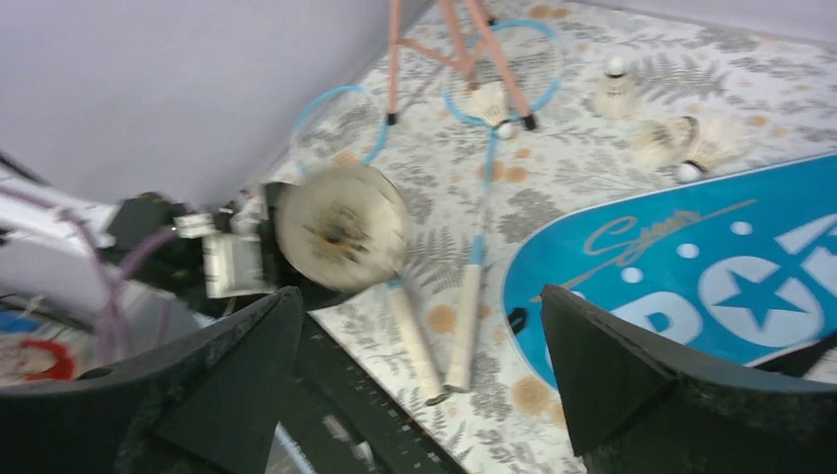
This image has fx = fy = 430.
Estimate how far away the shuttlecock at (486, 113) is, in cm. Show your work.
Actual size ≈ 5.3 cm
Endpoints: (474, 116), (506, 109)
Apparent size = √((506 - 474)² + (116 - 109)²) = 33 px
Depth = focal length × actual size / apparent size = 430 × 5.3 / 33 = 69.1 cm
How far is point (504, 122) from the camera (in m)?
0.648
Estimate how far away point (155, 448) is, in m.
0.069
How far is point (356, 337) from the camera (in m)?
0.596
